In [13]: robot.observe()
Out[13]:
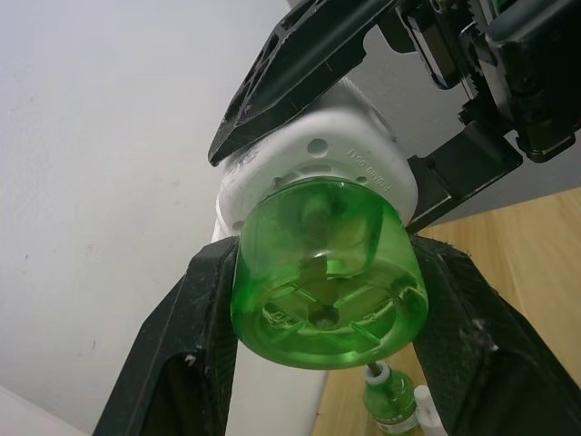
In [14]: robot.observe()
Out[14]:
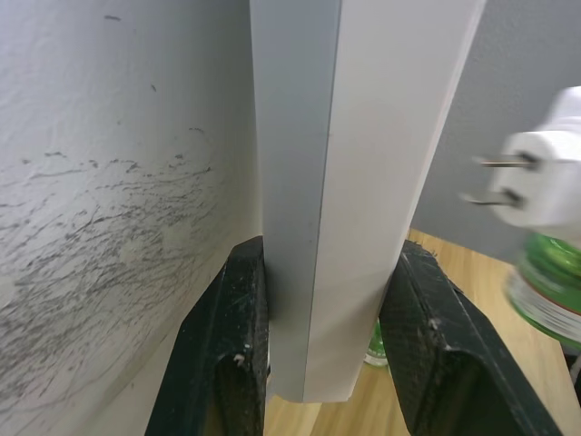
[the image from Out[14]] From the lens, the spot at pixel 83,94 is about seven centimetres away.
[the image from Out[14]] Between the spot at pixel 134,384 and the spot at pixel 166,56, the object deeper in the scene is the spot at pixel 134,384.
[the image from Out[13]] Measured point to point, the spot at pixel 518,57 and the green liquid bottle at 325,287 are seven centimetres apart.
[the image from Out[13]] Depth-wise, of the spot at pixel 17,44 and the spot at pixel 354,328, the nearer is the spot at pixel 354,328.
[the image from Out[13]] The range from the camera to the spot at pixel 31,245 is twenty-five centimetres.
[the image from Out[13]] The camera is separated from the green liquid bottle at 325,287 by seven centimetres.
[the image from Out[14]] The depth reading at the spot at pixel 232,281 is seven centimetres.
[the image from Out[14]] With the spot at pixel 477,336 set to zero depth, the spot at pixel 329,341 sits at three centimetres.
